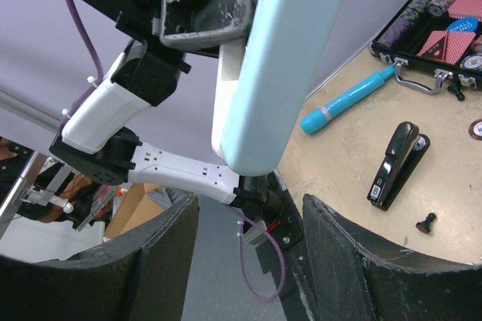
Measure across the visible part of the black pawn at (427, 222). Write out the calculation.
True size ≈ 3.5 cm
Edges: (420, 231), (435, 215)
Size in pixels = √((435 - 420)² + (231 - 215)²) = 22 px
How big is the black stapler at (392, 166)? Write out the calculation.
True size ≈ 14.3 cm
Edges: (370, 201), (418, 128)
Size in pixels = √((418 - 370)² + (201 - 128)²) = 87 px
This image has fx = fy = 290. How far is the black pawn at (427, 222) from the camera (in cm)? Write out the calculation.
Depth = focal length × true size / size in pixels = 290 × 3.5 / 22 = 46.1 cm
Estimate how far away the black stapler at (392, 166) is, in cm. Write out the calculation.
Depth = focal length × true size / size in pixels = 290 × 14.3 / 87 = 47.7 cm
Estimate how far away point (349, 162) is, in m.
0.599
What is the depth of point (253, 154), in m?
0.141
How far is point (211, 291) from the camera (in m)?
0.684
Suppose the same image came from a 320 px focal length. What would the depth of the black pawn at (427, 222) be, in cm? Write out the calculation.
Depth = focal length × true size / size in pixels = 320 × 3.5 / 22 = 50.9 cm
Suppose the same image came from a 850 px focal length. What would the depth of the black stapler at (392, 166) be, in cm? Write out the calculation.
Depth = focal length × true size / size in pixels = 850 × 14.3 / 87 = 139.7 cm
